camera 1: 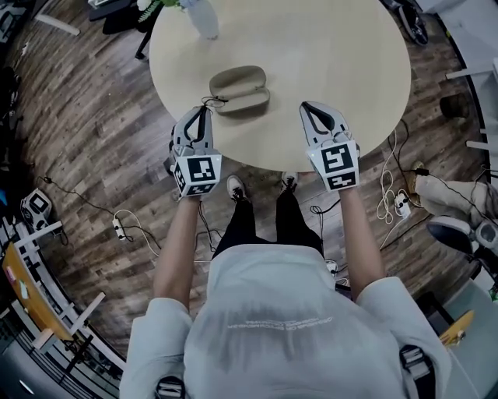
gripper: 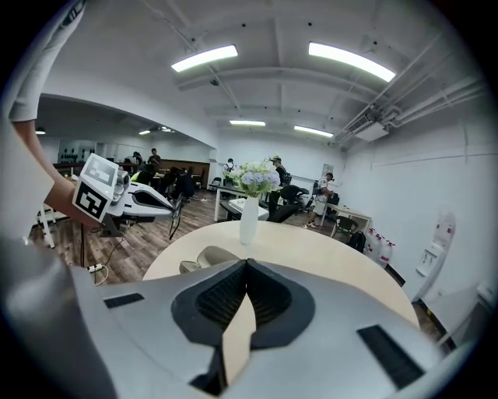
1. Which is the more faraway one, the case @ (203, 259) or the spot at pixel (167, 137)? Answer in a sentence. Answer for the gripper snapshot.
Checking the case @ (203, 259) against the spot at pixel (167, 137), the farther from the camera turns out to be the spot at pixel (167, 137).
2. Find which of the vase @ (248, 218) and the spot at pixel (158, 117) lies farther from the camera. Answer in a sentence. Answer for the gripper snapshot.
Depth comparison of the vase @ (248, 218) and the spot at pixel (158, 117): the farther is the spot at pixel (158, 117).
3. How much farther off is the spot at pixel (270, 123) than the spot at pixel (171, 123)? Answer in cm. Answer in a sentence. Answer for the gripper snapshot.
The depth gap between the spot at pixel (171, 123) and the farther spot at pixel (270, 123) is 129 cm.
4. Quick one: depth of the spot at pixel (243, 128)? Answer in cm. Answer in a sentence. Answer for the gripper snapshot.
The distance from the camera to the spot at pixel (243, 128) is 422 cm.
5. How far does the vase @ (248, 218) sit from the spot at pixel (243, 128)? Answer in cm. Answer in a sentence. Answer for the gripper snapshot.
A string stretched from the spot at pixel (243, 128) to the vase @ (248, 218) would measure 479 cm.
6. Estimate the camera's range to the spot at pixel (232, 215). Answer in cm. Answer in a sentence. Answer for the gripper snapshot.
The distance from the camera to the spot at pixel (232, 215) is 104 cm.
